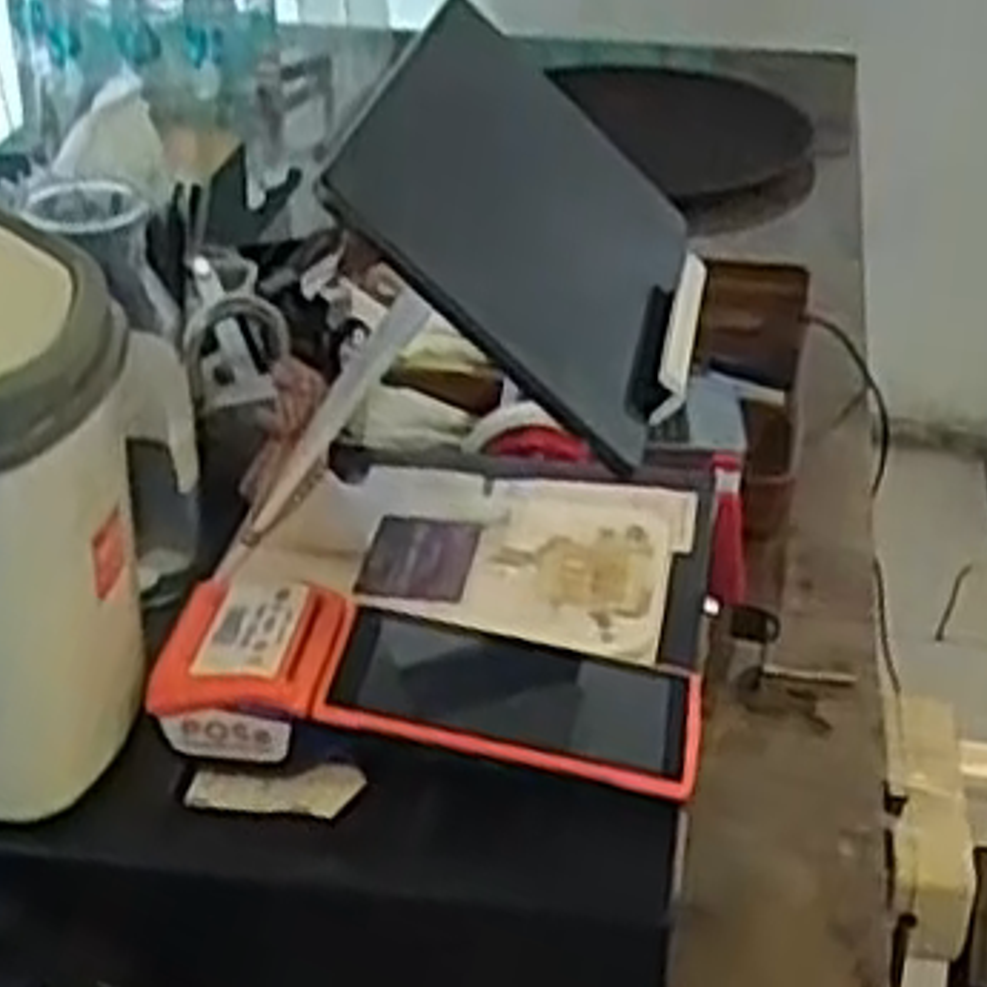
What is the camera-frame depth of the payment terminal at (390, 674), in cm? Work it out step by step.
Edges: (155, 660), (701, 709)
Physical size parallel to the image plane ~ 22.4 cm
Apparent size = sqrt((701 - 155)**2 + (709 - 660)**2) = 548 px
Focal length ~ 1710 px
Distance = focal length * physical size / apparent size = 1710 * 22.4 / 548 = 69.9 cm
